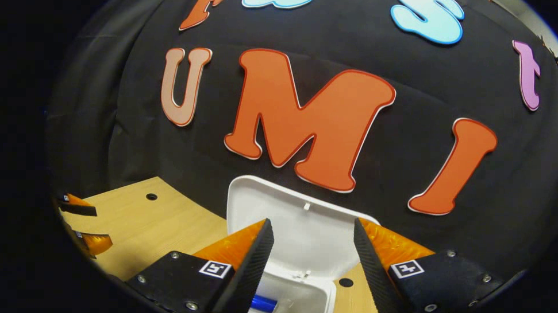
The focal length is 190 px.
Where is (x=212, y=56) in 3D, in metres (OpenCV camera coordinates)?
(-0.190, -0.289, 0.395)

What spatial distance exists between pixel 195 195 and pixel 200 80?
0.452m

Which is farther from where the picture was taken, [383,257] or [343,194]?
[343,194]

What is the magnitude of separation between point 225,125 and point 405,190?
464mm

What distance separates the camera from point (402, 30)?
216mm

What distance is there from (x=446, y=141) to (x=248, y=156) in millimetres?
456

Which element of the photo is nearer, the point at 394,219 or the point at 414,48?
the point at 414,48

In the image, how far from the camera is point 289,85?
1.138 feet

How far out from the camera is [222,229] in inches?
23.10

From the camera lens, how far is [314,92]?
33.6 centimetres

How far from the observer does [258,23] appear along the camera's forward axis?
321 millimetres

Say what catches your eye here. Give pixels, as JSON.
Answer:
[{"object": "bin", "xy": [327, 298]}, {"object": "blue pop can", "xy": [264, 304]}, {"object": "raised lid", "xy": [305, 235]}]

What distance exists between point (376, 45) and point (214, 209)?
723 mm

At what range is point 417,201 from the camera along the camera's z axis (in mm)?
330

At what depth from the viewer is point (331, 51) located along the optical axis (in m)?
0.291

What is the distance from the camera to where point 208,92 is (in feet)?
1.424

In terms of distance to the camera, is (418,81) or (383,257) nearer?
(383,257)

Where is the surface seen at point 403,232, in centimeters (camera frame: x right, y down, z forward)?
(32.2, 24.7, 37.5)
